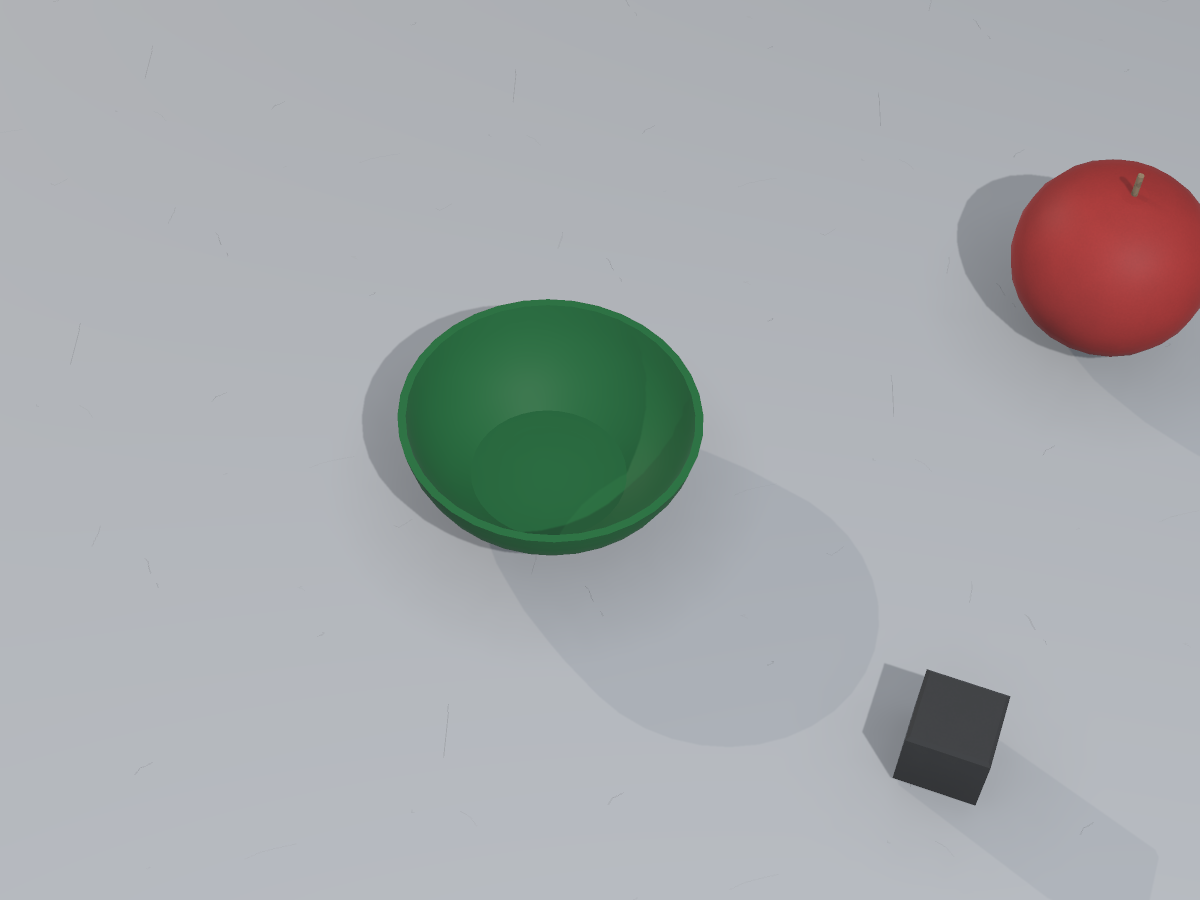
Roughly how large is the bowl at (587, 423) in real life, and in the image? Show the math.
Actual size: about 11.1 cm
Endpoints: (399, 438), (702, 415)
Apparent size = sqrt((702 - 399)^2 + (438 - 415)^2) = 304 px
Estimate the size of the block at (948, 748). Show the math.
Actual size: about 3.9 cm
Endpoints: (935, 791), (969, 683)
Apparent size = sqrt((969 - 935)^2 + (791 - 683)^2) = 113 px
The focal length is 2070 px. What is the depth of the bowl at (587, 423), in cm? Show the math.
Depth = focal length * actual size / apparent size = 2070 * 11.1 / 304 = 75.6 cm
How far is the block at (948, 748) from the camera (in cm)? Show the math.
Depth = focal length * actual size / apparent size = 2070 * 3.9 / 113 = 71.4 cm
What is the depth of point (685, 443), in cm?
76.1
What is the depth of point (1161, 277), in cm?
78.0
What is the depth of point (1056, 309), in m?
0.797
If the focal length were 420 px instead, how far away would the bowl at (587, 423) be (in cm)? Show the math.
Depth = focal length * actual size / apparent size = 420 * 11.1 / 304 = 15.3 cm
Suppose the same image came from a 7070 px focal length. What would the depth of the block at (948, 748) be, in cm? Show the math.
Depth = focal length * actual size / apparent size = 7070 * 3.9 / 113 = 244.0 cm
